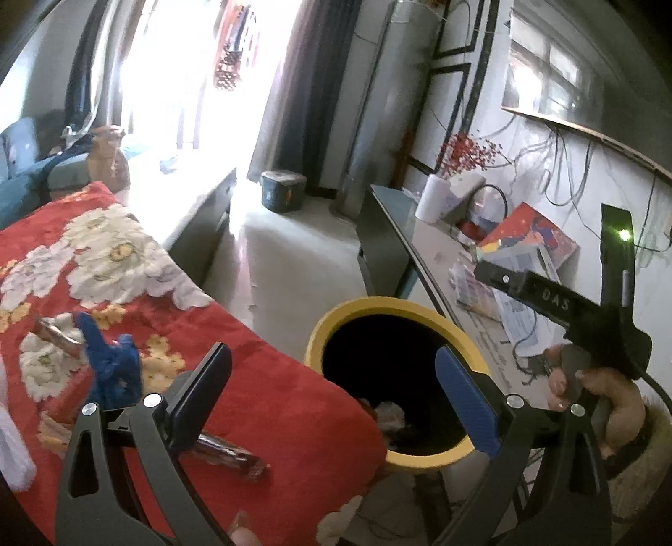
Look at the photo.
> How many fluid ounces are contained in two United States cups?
Two United States cups contain 16 United States fluid ounces.
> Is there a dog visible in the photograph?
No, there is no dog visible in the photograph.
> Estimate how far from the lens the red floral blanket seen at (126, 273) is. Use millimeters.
~227 mm
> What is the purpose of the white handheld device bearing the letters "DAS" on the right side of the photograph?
The handheld device bearing the letters "DAS" is black rather than white, and it appears to be a gripper.
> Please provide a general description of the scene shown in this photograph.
The photograph shows a domestic room with a floral red covering in the left foreground, on which several small items lie, and a dark bin with a yellow rim beside it. A cluttered desk stands along the right wall beneath a wall-mounted screen, and a hand holds a black gripper device in front of it. Bright light enters from the far end of the room, where curtains and hanging clothes are visible.
